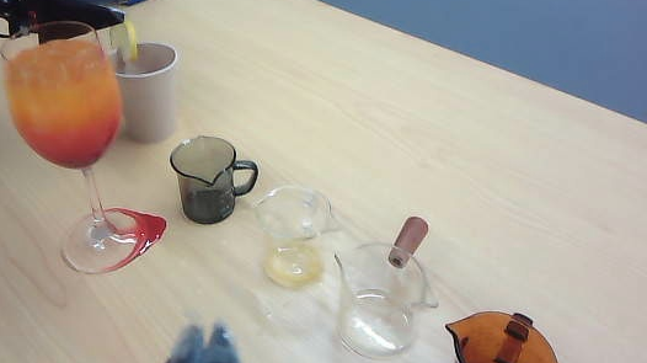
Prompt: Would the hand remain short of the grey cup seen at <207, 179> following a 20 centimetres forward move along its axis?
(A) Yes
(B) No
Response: A

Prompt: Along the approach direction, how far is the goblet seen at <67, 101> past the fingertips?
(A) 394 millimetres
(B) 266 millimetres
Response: B

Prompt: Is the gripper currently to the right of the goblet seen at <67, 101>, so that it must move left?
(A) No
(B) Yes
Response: B

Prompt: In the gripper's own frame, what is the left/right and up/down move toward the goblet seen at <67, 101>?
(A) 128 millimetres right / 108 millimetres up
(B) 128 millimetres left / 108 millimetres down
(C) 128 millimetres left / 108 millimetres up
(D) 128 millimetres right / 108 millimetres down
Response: B

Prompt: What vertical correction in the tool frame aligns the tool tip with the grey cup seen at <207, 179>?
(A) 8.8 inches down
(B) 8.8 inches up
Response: A

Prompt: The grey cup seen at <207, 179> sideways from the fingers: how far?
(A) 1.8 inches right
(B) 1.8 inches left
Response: B

